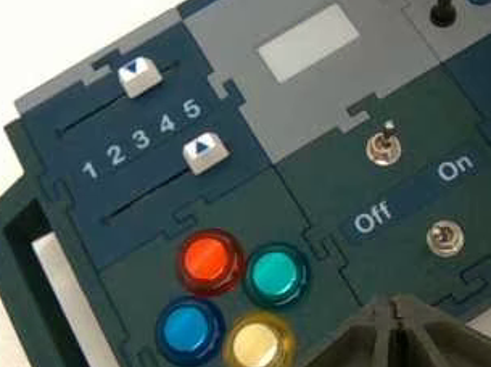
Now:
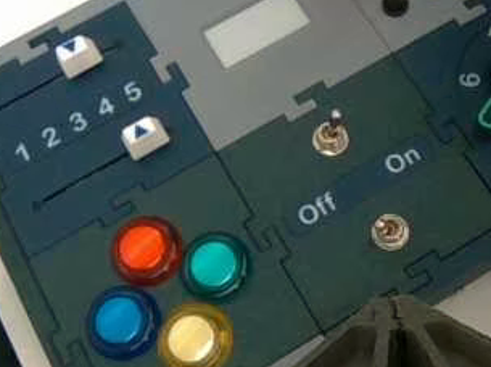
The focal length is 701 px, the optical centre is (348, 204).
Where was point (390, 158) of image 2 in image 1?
[443, 166]
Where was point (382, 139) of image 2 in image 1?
[434, 147]
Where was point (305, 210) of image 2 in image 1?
[361, 218]
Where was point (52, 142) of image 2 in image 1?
[117, 159]
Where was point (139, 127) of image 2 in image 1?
[199, 143]
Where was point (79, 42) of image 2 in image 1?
[140, 63]
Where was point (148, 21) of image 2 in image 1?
[204, 40]
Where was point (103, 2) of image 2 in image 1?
[161, 23]
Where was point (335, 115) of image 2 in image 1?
[388, 125]
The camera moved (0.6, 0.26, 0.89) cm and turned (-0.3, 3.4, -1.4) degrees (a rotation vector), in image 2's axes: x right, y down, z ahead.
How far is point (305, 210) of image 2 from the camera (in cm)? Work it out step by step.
In image 1: (361, 218)
Lens distortion: small
Without the rotation = (361, 218) rotated by (0.3, -3.4, 1.4) degrees = (319, 214)
Parallax in x = 319 − 305 = 14 px
Pixels from centre = 319 − 348 = -29 px
Depth = (focal length × move right − pixels from centre × move ahead) / parallax = (701 × 0.6 − (-29) × 0.89) / 14 = (420.6 − (-25.81)) / 14 = 446.41 / 14 = 31.9 cm
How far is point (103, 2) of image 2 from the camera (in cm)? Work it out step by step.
In image 1: (161, 23)
Lens distortion: small
Without the rotation = (161, 23) rotated by (0.3, -3.4, 1.4) degrees = (120, 11)
Parallax in x = 120 − 103 = 17 px
Pixels from centre = 120 − 348 = -228 px
Depth = (focal length × move right − pixels from centre × move ahead) / parallax = (701 × 0.6 − (-228) × 0.89) / 17 = (420.6 − (-202.92)) / 17 = 623.52 / 17 = 36.7 cm
